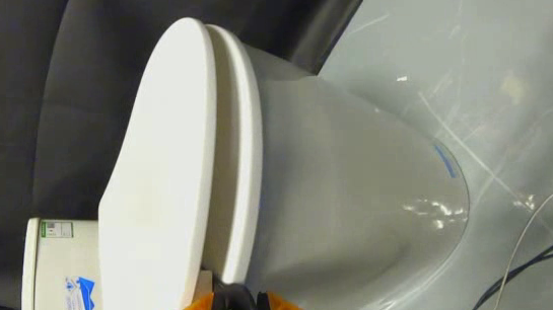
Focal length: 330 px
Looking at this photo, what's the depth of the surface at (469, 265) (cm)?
around 36.9cm
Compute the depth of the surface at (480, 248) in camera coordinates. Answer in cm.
around 36.5cm
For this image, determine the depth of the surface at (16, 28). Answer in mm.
around 434mm
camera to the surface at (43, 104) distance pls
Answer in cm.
around 55.7cm
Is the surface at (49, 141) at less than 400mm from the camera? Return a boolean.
false
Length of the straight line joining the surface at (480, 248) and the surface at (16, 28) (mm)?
around 856mm
